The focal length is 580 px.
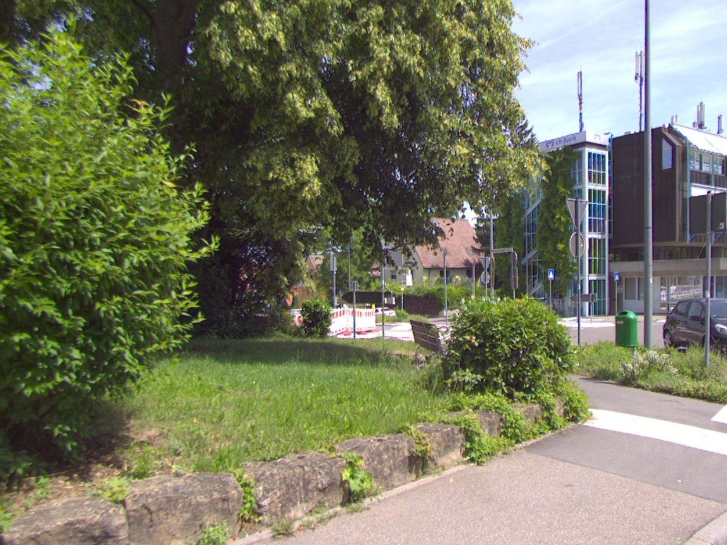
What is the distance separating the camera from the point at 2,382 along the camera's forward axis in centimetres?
316

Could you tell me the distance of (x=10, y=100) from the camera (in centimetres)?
348

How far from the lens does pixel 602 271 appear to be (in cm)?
4321

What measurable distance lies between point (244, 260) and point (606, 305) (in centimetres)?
3503

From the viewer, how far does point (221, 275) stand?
50.2ft

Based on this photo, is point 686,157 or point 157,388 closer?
point 157,388

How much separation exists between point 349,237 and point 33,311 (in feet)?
23.9

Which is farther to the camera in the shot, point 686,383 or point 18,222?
point 686,383

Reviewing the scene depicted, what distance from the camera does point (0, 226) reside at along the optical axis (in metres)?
3.15

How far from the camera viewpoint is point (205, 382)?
5889mm

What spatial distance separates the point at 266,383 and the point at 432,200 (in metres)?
3.98

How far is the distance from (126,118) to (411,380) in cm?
447

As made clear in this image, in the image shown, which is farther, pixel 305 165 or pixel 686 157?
pixel 686 157

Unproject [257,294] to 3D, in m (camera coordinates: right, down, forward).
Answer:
(-3.19, 0.65, 17.74)

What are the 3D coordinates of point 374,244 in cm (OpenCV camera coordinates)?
(19, -42, 929)

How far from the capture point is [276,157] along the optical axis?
23.1 feet

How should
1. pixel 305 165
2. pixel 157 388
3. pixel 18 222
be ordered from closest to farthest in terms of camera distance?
pixel 18 222 < pixel 157 388 < pixel 305 165

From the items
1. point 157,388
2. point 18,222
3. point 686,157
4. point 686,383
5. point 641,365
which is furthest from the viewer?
point 686,157

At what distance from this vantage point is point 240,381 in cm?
613

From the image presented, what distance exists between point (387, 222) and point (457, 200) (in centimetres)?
146

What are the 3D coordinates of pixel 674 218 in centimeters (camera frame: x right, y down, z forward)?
(2268, -381, 4076)

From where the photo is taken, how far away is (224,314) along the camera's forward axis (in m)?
16.8

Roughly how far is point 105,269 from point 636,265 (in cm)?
4432
